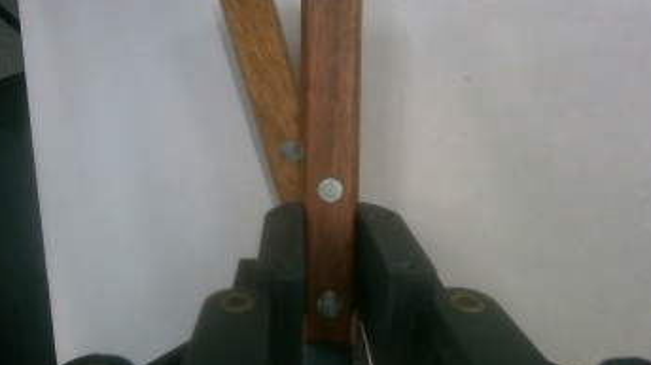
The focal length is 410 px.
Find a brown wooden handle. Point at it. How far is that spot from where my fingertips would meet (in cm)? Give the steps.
Where the fingertips would meet: at (325, 232), depth ≈ 11.2 cm
Brown wooden handle: at (324, 277), depth ≈ 8.3 cm
Ahead = object depth − fingertip depth = 8.3 − 11.2 = -2.9 cm
Right of the fingertips ≈ -0.2 cm
Down from the fingertips ≈ 0.7 cm
Total distance = √(ahead² + right² + down²) = √((-2.9)² + (-0.2)² + 0.7²) = 3.0 cm
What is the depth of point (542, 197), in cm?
11.3
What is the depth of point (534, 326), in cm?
10.6
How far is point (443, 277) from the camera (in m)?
0.11
